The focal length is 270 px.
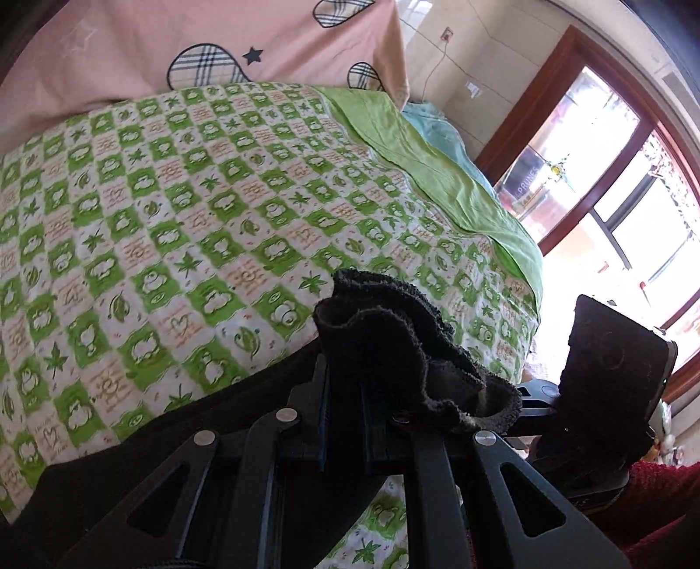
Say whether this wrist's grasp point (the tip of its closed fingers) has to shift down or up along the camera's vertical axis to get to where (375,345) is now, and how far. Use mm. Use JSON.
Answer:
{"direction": "up", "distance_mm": 18}

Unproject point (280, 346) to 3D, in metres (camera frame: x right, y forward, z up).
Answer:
(-0.054, 0.220, -0.044)

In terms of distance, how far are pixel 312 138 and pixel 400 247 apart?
0.259 meters

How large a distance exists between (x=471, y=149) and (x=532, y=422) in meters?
1.966

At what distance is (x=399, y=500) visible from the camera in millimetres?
180

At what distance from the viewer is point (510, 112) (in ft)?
4.009

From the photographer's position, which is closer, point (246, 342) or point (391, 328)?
point (391, 328)

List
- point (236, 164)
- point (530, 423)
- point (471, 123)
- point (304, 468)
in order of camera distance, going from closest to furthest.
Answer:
1. point (304, 468)
2. point (530, 423)
3. point (236, 164)
4. point (471, 123)

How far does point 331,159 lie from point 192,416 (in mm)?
398

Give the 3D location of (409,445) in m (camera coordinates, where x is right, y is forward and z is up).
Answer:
(0.018, 0.066, -0.043)

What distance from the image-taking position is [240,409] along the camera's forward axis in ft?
0.552

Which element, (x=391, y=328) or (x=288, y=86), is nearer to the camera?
(x=391, y=328)

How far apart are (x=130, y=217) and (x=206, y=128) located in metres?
0.194

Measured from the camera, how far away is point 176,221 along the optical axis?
247 mm

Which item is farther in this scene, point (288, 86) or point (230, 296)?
point (288, 86)

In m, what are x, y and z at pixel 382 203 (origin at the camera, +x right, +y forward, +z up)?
(0.057, 0.384, 0.134)

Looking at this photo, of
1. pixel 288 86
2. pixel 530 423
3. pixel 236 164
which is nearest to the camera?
pixel 530 423

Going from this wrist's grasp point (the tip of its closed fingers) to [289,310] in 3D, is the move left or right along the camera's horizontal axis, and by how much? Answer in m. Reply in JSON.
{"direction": "left", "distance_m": 0.049}

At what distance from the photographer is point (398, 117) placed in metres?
0.633

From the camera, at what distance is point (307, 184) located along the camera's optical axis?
1.144 feet

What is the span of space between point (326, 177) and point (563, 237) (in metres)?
2.012

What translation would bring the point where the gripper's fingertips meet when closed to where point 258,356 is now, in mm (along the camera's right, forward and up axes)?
(-70, 78, -17)

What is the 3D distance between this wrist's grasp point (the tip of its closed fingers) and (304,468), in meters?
0.070

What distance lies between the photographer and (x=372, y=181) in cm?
40.8

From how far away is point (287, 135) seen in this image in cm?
38.9

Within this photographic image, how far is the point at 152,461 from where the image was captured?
11.7cm

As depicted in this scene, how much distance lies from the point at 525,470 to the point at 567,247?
2.345 metres
